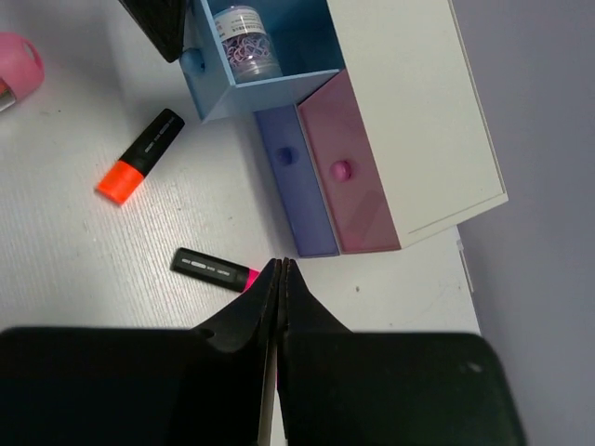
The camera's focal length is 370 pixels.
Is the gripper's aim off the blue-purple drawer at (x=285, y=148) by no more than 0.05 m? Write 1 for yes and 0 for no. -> 0
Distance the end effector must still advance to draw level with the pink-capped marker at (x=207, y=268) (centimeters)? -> 11.1 cm
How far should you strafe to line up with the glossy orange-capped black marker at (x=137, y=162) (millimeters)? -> 142 mm left
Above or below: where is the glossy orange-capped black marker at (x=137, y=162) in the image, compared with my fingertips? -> above
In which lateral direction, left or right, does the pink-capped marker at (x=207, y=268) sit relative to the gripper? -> left
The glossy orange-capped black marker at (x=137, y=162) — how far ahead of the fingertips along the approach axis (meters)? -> 0.174 m
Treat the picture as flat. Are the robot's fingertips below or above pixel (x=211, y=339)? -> above
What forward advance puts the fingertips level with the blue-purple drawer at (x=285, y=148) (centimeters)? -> 22.8 cm
